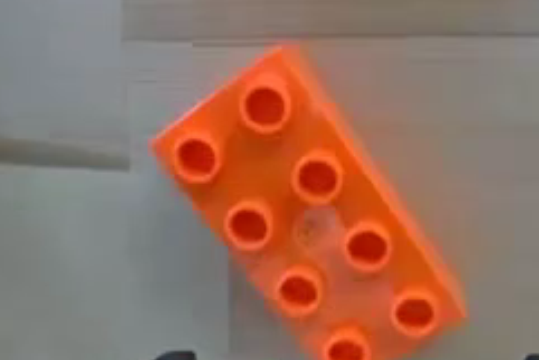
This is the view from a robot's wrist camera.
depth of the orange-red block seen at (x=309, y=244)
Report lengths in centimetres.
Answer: 14.3cm
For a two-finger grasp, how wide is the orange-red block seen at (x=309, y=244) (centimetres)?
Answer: 3.3cm
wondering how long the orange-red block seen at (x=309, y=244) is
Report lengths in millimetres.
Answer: 64mm
